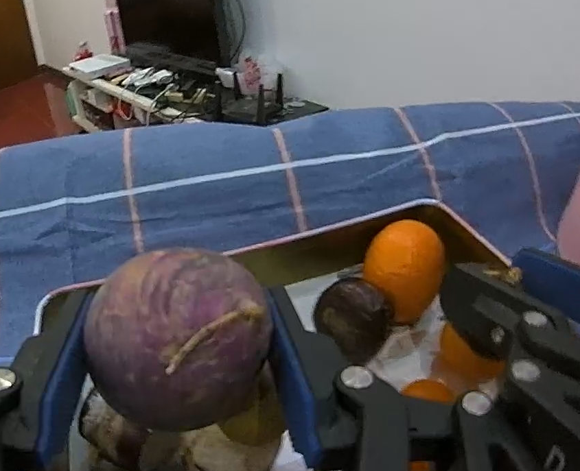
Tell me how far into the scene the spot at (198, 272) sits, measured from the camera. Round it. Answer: 9 cm
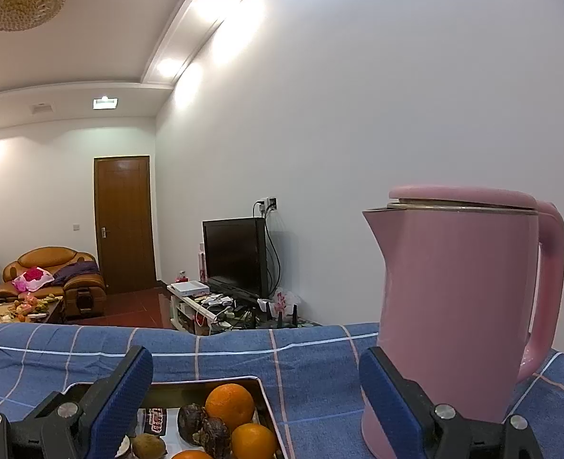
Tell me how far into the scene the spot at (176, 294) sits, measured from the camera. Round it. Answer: 210 cm
